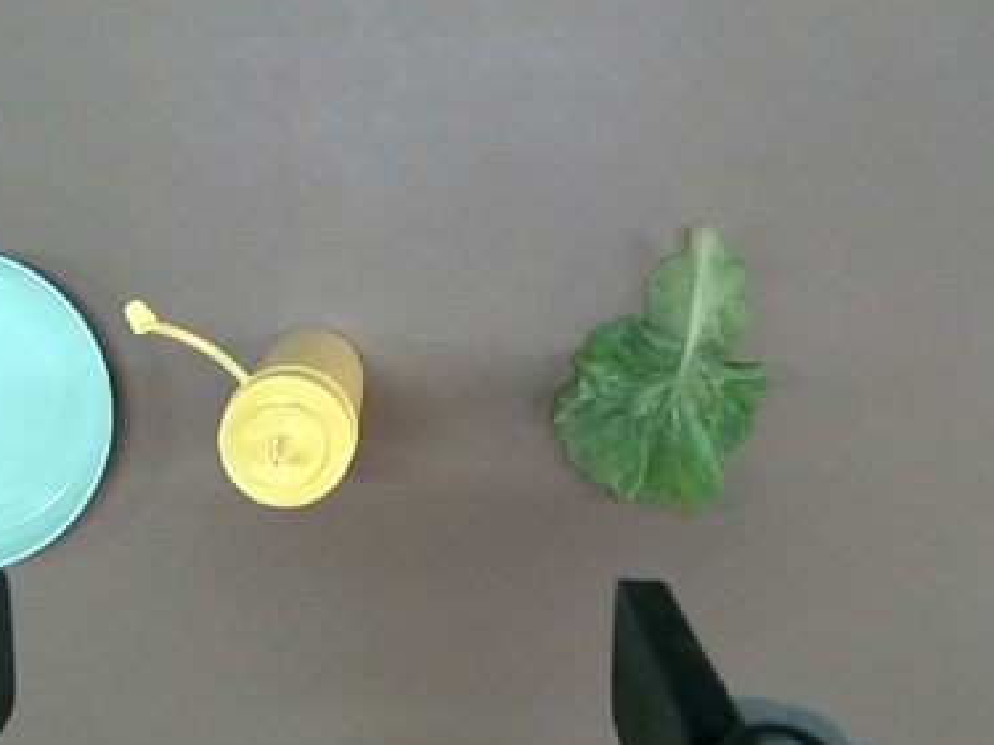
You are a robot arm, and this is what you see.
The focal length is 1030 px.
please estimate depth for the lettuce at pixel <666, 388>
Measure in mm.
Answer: about 606 millimetres
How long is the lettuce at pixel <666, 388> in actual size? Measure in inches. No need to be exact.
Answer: about 6 inches
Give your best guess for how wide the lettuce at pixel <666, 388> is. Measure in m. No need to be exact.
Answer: about 0.11 metres
